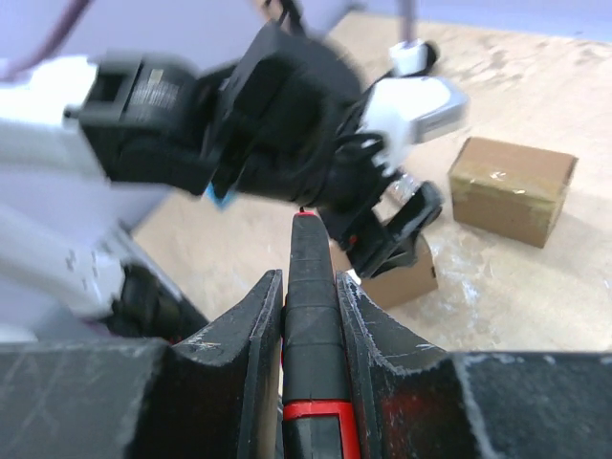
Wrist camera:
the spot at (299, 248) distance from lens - 15 centimetres
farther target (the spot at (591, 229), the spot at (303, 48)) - the spot at (591, 229)
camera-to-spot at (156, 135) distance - 22 centimetres
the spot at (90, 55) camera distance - 59 centimetres
